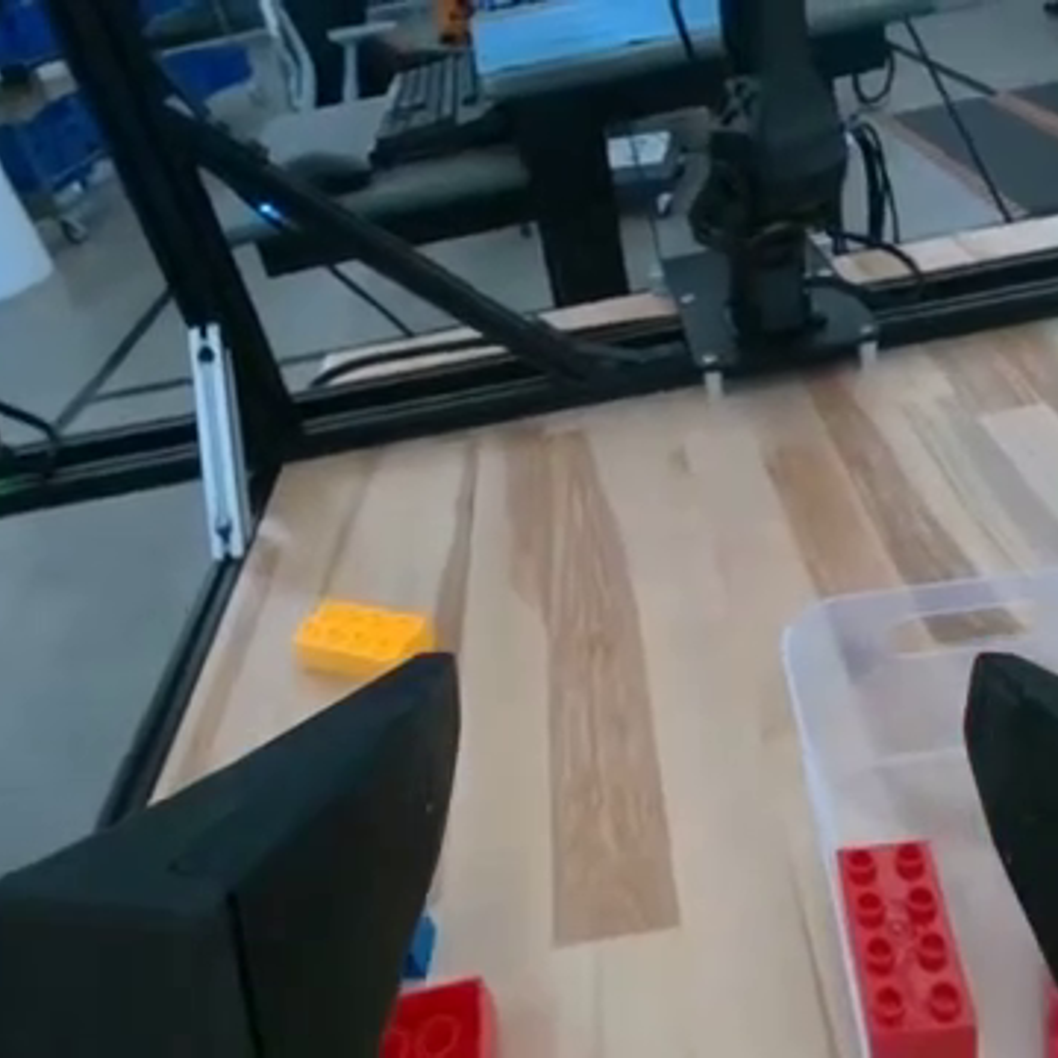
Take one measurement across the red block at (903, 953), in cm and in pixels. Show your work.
Actual size ≈ 3.1 cm
Edges: (856, 962), (954, 944)
Size in pixels = √((954 - 856)² + (962 - 944)²) = 100 px
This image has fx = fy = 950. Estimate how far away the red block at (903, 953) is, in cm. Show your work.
Distance from the camera = focal length × actual size / size in pixels = 950 × 3.1 / 100 = 29.4 cm
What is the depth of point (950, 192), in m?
3.316
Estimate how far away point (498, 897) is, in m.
0.358
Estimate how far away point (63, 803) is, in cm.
162.5
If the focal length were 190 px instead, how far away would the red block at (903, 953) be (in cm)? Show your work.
Distance from the camera = focal length × actual size / size in pixels = 190 × 3.1 / 100 = 5.9 cm
